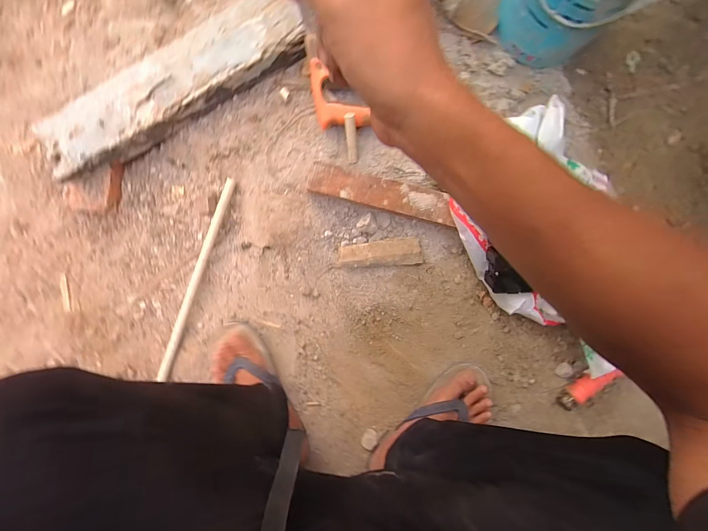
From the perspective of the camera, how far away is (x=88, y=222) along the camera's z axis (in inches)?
24.62

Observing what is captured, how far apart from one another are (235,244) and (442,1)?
21.52 inches

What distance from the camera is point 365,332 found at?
59.7cm

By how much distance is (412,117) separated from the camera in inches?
7.10

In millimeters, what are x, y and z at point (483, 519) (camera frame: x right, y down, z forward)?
(102, 200, 254)

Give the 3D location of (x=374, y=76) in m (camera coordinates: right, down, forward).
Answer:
(0.011, -0.102, 0.174)

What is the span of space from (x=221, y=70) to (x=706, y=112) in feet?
2.77

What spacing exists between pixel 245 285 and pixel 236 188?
0.588ft

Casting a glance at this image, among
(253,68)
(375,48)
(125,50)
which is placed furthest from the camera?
(125,50)

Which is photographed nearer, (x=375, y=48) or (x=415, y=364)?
(x=375, y=48)

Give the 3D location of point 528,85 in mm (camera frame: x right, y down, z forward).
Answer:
(313, -325, 580)

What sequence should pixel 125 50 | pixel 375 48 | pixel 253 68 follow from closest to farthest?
pixel 375 48
pixel 253 68
pixel 125 50

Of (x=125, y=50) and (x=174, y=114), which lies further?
(x=125, y=50)

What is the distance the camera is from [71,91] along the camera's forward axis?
24.09 inches

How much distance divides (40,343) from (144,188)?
1.248 ft

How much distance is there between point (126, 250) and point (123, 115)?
24.8cm

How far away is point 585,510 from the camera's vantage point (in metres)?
0.20

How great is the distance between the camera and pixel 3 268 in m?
0.65

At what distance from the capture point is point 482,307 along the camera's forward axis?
57.2 cm

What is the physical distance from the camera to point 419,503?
0.31 m

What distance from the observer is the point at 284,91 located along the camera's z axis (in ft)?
1.84

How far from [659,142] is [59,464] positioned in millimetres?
870

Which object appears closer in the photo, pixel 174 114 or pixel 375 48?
pixel 375 48
